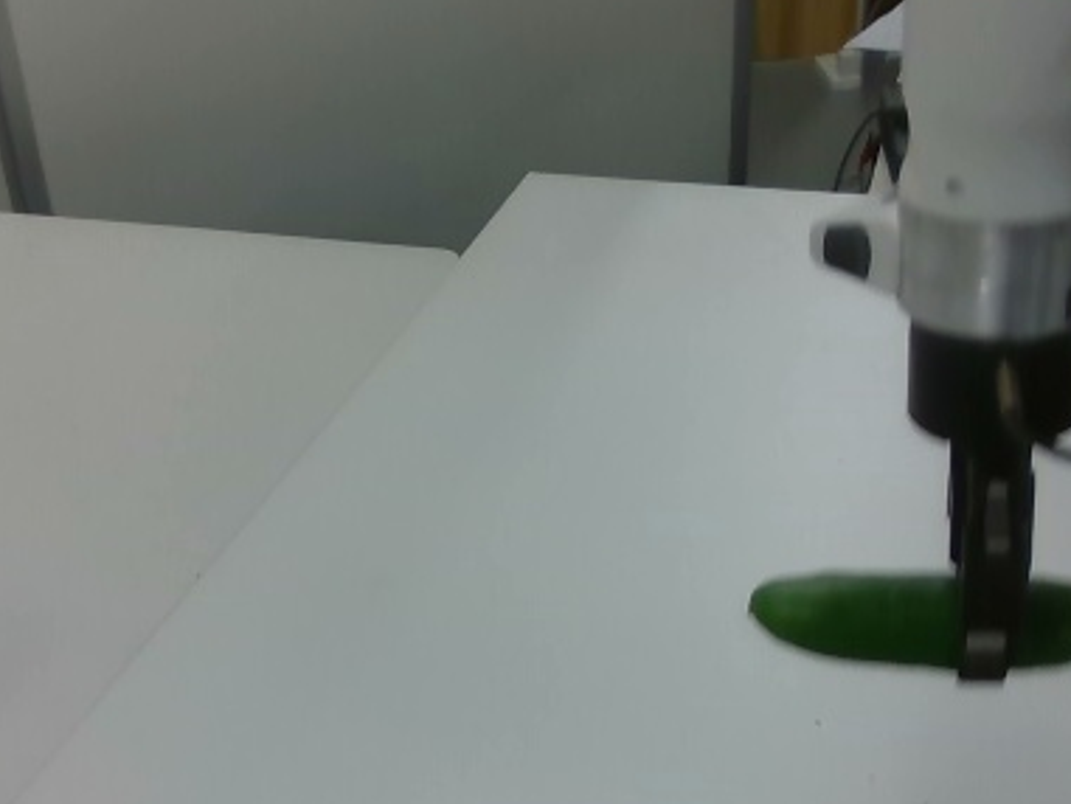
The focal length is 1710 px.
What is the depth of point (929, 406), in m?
0.735
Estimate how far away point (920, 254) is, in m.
0.695
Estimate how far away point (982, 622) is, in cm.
75.8
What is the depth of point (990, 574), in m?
0.731
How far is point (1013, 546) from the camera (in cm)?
71.8
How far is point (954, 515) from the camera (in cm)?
76.3
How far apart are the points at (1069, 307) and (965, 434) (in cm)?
6.8
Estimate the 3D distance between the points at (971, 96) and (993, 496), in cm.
17.4
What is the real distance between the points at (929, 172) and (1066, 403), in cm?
11.7
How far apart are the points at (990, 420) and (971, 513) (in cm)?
4.6
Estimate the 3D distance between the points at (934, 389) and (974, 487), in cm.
4.6
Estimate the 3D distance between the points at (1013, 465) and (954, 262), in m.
0.096
